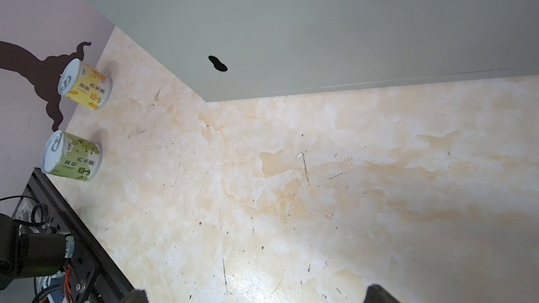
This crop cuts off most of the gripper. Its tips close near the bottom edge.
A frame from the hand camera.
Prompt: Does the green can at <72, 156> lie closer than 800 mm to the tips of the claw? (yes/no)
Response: yes

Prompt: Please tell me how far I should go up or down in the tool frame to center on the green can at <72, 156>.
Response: 67 mm down

